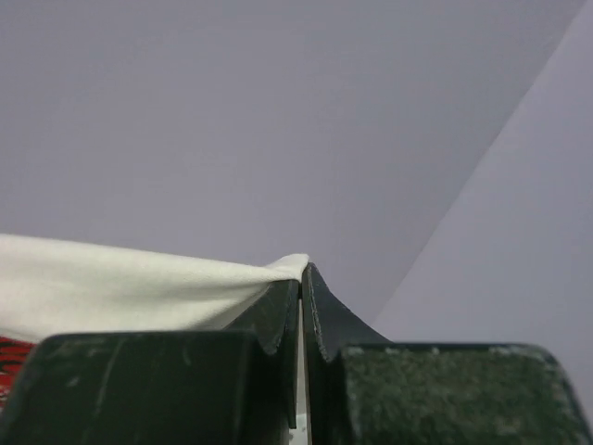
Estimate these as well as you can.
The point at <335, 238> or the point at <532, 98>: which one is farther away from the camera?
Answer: the point at <335, 238>
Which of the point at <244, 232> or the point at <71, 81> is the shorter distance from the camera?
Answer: the point at <71, 81>
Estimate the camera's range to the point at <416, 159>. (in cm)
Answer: about 42.0 centimeters
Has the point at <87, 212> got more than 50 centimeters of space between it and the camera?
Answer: no
